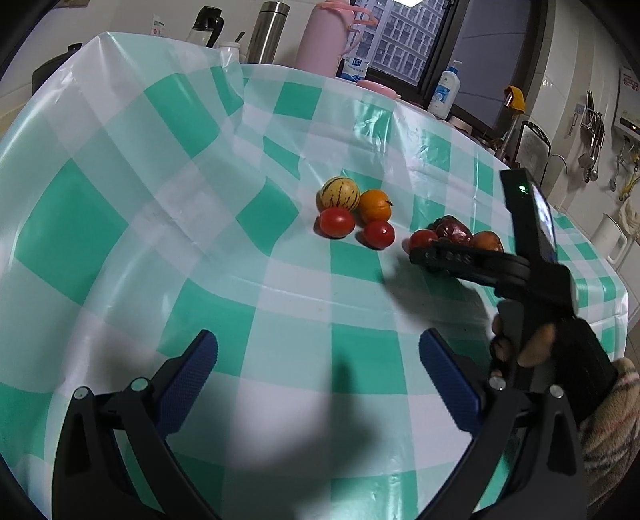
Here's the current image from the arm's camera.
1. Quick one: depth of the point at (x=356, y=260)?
Approximately 25.3 cm
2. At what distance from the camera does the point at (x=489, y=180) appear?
Approximately 34.7 cm
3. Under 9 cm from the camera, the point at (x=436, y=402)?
No
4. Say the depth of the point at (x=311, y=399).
Approximately 13.3 cm
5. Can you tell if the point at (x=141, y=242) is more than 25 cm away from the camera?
No
